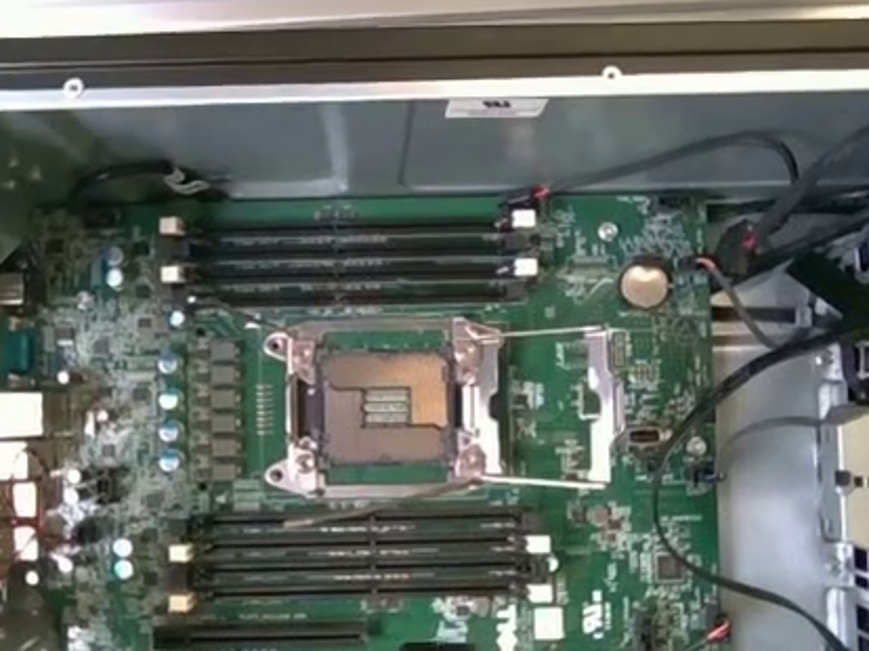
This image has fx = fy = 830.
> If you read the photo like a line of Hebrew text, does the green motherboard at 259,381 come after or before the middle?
after
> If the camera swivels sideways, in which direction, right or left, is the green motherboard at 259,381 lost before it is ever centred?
right
